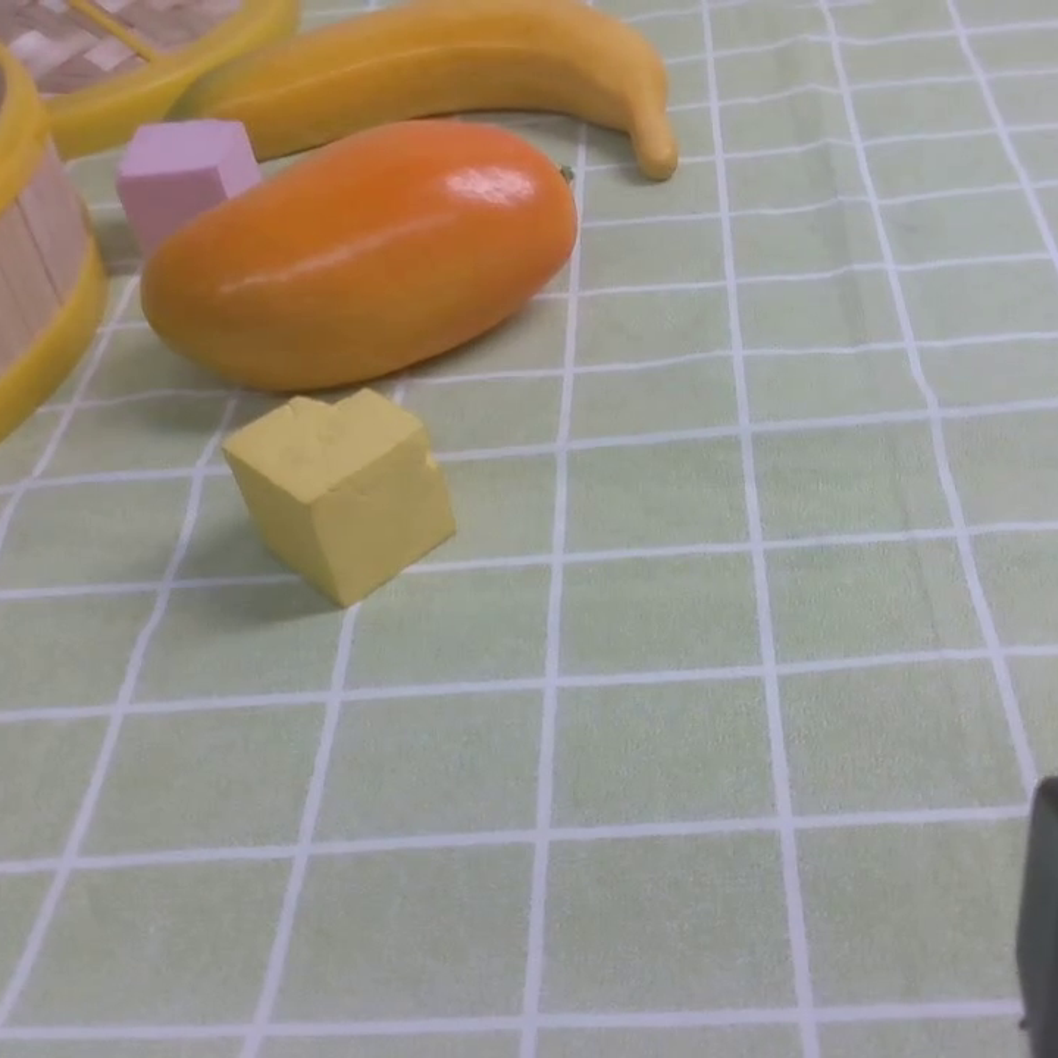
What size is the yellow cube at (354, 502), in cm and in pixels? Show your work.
Physical size ~ 4.9 cm
Edges: (296, 399), (395, 574)
Apparent size = sqrt((395 - 296)**2 + (574 - 399)**2) = 201 px
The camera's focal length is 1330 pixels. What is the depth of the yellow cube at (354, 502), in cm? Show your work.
Distance = focal length * physical size / apparent size = 1330 * 4.9 / 201 = 32.4 cm
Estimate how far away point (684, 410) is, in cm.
36.3
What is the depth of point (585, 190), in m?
0.455
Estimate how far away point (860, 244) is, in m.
0.413
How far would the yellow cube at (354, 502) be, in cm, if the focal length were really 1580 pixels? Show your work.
Distance = focal length * physical size / apparent size = 1580 * 4.9 / 201 = 38.5 cm
